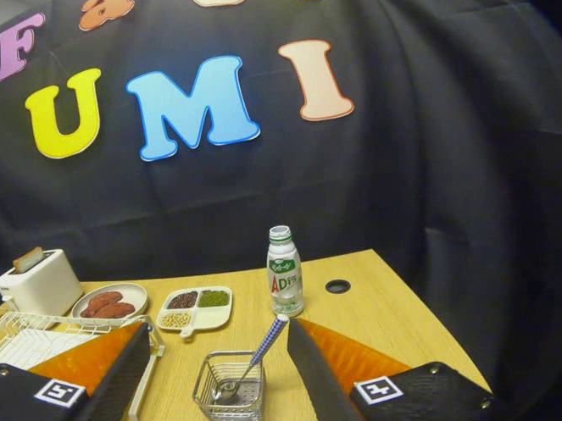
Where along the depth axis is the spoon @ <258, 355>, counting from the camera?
26.6 cm.
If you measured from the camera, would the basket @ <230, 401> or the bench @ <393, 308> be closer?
The basket.
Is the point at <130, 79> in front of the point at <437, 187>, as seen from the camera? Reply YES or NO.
YES.
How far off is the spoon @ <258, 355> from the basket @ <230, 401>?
11.3 cm.
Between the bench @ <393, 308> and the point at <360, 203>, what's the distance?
42.7 cm.
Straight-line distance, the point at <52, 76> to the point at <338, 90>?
93.4 cm.
